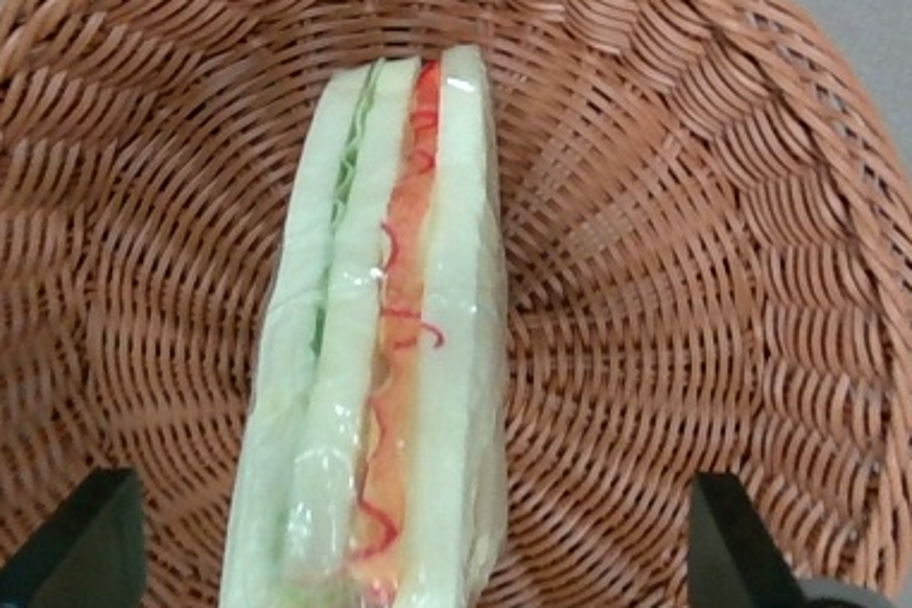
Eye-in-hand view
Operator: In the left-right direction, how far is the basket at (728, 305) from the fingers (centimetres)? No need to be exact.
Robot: 9 centimetres right, more or less.
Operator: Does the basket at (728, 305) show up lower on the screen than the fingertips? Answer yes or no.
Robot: No.
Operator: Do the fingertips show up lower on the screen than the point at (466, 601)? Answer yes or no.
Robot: No.
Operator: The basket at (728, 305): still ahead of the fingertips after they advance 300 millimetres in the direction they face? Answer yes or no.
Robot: no
